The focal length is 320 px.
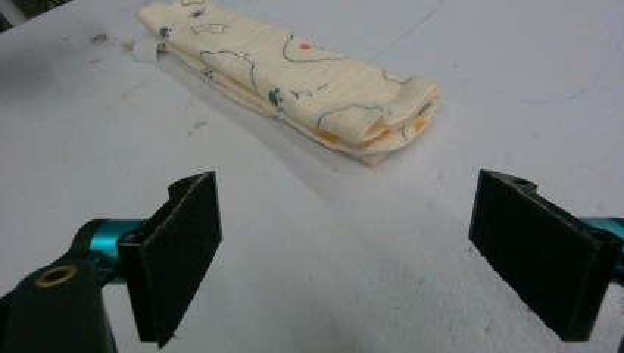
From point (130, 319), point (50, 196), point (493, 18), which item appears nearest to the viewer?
point (130, 319)

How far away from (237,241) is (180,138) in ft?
0.33

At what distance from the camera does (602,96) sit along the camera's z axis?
7.21 inches

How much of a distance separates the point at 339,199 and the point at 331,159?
0.03m

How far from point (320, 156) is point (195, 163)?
8.1 centimetres

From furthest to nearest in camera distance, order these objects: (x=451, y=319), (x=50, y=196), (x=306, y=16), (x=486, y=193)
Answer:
(x=306, y=16) → (x=50, y=196) → (x=451, y=319) → (x=486, y=193)

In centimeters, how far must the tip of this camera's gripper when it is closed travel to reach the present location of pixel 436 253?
6.2

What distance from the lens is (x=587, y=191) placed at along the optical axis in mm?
149

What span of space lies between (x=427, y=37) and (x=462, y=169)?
0.13 m

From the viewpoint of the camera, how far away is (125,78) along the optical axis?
29.1cm

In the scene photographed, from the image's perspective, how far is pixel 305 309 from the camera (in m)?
0.14

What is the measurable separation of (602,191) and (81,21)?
0.54 m

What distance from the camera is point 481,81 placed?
20.8 cm

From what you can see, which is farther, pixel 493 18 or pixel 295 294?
pixel 493 18

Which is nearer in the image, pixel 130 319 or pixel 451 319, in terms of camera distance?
pixel 451 319

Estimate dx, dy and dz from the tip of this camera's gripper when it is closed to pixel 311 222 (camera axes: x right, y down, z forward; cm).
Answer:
(-0.9, 1.7, 5.1)

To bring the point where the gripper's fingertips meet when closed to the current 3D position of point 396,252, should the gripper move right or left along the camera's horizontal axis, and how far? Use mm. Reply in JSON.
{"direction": "right", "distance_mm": 30}

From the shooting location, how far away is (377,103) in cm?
18.4

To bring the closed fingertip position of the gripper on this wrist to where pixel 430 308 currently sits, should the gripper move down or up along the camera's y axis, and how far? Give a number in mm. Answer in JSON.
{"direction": "down", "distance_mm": 47}

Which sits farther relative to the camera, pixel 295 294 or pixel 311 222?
pixel 311 222

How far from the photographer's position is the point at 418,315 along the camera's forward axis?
0.420 feet

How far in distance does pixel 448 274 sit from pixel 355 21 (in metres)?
0.23

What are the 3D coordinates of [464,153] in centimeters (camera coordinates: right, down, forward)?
(8.4, -1.2, 17.5)

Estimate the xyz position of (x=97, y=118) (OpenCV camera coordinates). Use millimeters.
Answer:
(-174, -47, 258)

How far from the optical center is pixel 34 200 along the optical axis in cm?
21.1

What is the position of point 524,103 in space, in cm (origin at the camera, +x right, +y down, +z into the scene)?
(12.7, -4.3, 19.0)

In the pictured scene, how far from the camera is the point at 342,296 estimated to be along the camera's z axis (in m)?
0.14
